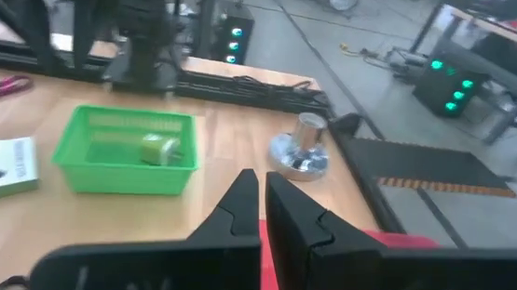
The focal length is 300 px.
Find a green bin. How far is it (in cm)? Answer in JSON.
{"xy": [128, 151], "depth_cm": 41.8}
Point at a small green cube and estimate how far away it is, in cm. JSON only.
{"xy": [159, 149], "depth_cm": 38.9}
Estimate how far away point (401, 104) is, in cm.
303.6
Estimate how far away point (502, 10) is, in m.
3.00
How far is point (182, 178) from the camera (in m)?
0.35
